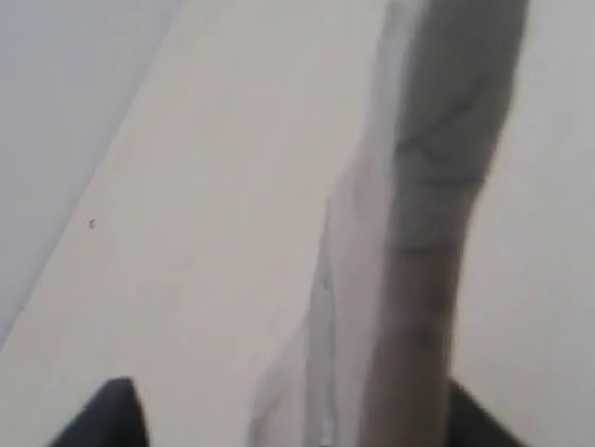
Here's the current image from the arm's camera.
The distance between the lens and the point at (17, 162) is 310 mm.
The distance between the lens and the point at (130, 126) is 365 mm.
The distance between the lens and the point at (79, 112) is 337 mm.
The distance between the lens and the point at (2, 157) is 304 mm.
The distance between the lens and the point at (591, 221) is 177 mm.
